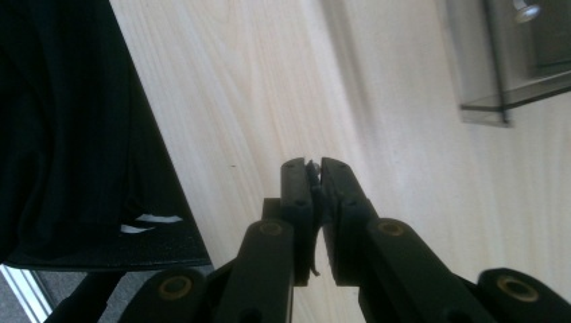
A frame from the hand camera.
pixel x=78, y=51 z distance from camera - 24.1 cm
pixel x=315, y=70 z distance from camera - 18.2 cm
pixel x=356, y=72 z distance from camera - 18.3 cm
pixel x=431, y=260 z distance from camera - 6.0 cm
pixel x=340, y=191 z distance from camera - 8.4 cm
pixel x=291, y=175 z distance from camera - 9.6 cm
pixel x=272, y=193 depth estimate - 19.8 cm
